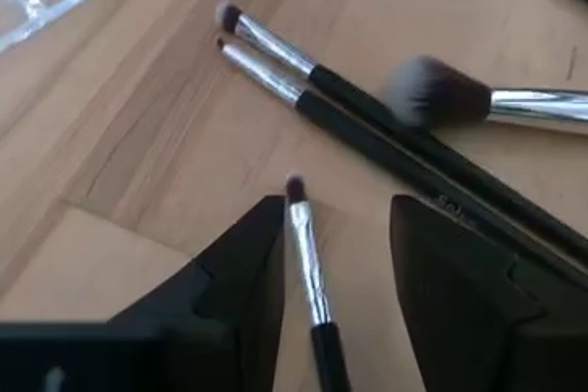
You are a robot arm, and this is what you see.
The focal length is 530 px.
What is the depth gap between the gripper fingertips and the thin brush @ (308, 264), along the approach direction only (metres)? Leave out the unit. 0.010
